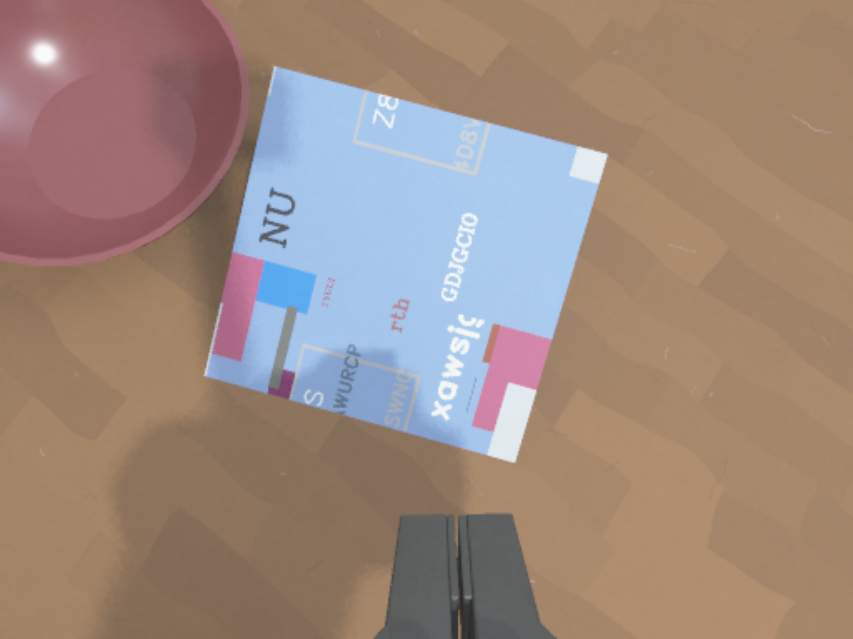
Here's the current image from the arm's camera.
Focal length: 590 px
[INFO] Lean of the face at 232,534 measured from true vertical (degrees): 90°
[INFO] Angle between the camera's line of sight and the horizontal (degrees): 77°
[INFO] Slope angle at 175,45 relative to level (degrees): 43°
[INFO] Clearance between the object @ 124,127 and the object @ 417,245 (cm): 0.5 cm
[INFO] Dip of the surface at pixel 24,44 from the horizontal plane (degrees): 48°
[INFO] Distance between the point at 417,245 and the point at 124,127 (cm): 14.3 cm
